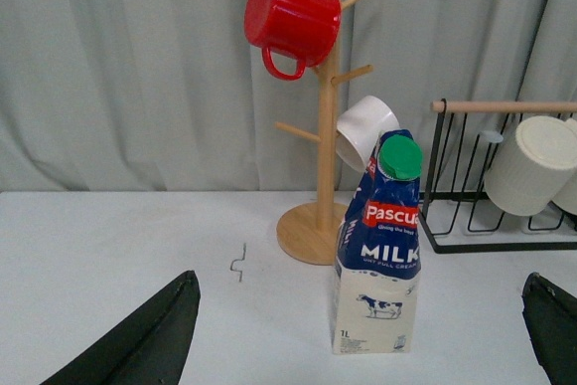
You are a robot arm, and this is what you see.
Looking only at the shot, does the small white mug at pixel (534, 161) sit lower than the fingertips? no
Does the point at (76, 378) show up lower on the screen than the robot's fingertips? yes
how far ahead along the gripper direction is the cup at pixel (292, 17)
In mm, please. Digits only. 295
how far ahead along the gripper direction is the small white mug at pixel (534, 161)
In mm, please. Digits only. 296
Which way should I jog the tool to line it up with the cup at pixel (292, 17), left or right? left
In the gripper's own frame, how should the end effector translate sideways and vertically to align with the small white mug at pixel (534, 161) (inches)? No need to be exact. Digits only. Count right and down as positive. [+9, +4]
